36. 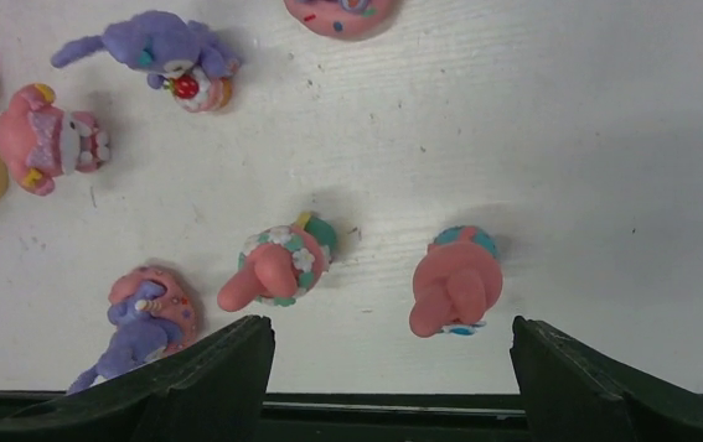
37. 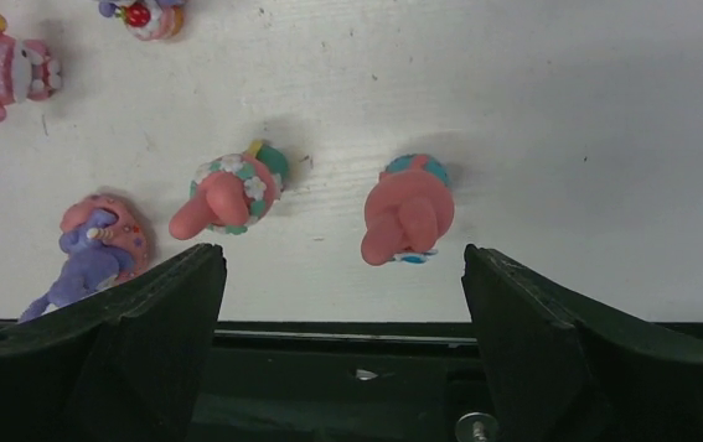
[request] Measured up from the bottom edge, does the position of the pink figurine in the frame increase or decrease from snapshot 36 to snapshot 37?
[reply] increase
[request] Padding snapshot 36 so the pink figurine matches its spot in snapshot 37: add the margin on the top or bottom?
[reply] bottom
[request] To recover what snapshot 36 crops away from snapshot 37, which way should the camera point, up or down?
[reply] down
